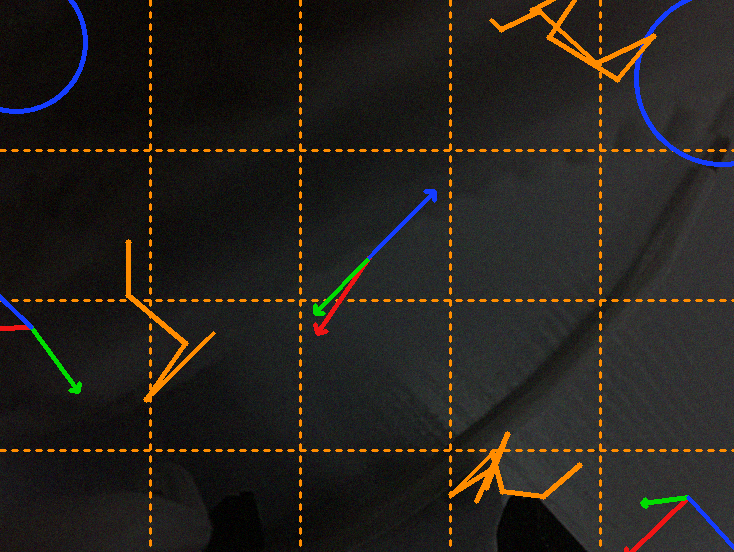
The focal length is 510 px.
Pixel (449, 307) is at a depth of 10.2 cm.
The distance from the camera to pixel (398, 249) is 10.2 cm.
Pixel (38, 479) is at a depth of 9.3 cm.
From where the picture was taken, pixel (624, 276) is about 10.5 cm away.
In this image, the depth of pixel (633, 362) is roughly 10.4 cm.
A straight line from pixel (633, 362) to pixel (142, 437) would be 10.9 cm long.
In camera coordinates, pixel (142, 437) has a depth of 9.6 cm.
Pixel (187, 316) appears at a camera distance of 9.8 cm.
